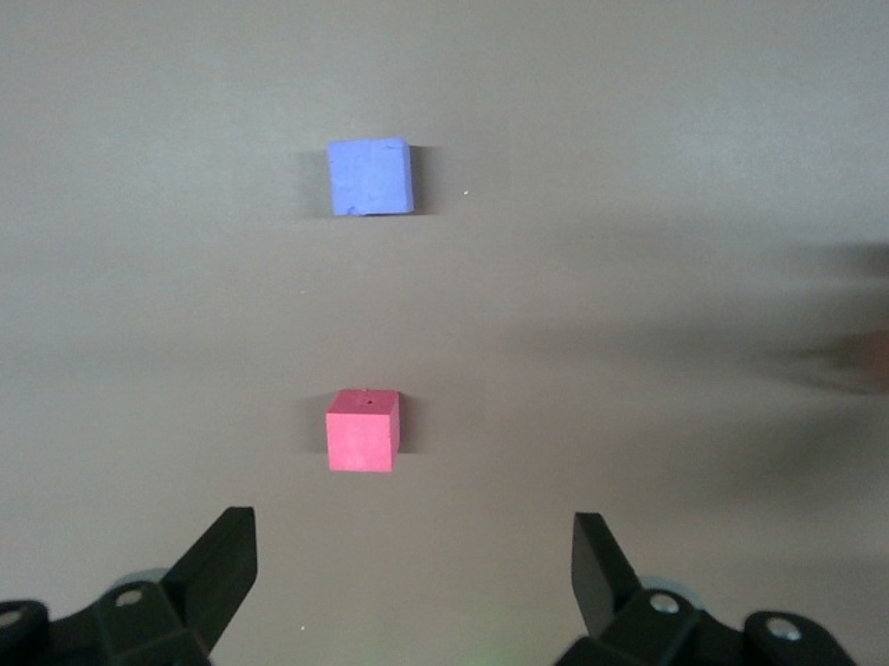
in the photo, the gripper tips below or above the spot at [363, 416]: below
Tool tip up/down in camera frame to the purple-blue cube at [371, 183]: up
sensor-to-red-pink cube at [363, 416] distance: 496 mm
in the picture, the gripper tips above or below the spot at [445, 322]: below
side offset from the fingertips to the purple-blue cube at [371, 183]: 53 mm to the left
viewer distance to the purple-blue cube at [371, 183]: 440 mm
